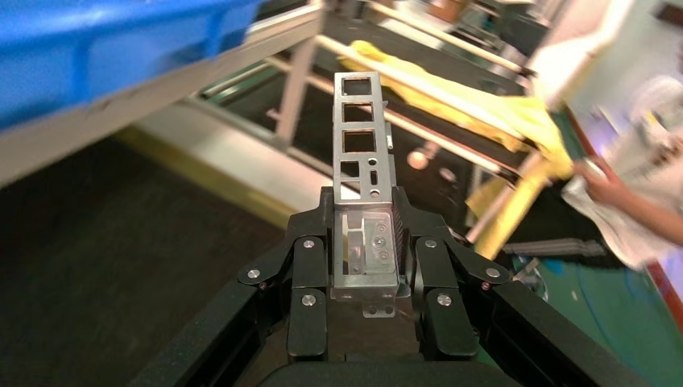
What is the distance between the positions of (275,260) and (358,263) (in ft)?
0.147

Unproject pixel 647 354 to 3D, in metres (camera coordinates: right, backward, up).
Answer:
(1.448, -1.653, -0.744)

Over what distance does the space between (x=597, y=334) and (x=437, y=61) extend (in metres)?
1.436

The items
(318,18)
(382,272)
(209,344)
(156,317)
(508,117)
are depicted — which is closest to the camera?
(209,344)

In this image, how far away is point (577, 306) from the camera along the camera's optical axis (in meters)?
1.673

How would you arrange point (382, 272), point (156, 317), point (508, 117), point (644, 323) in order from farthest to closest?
point (644, 323) → point (508, 117) → point (156, 317) → point (382, 272)

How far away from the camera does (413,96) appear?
95.9cm

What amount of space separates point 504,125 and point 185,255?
33.41 inches

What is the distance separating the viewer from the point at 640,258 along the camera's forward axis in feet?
3.628

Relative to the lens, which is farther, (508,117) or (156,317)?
(508,117)

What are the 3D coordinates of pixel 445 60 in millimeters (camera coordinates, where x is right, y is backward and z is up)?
(388, -1310, 514)

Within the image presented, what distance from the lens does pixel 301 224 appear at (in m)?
0.135

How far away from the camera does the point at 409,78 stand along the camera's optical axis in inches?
36.88

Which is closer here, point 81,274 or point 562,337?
point 562,337

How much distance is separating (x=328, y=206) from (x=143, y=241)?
13.85 inches

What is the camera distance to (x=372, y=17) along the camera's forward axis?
146.3 cm

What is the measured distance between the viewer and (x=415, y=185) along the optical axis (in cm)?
128.6

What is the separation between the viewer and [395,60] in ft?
3.353

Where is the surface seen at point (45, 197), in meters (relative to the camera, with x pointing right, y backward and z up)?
(-0.348, -0.407, 0.001)

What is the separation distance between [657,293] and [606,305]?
2.055ft

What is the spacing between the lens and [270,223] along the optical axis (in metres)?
0.493

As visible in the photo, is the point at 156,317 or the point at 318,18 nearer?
the point at 156,317

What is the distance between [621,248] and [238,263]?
1.273m
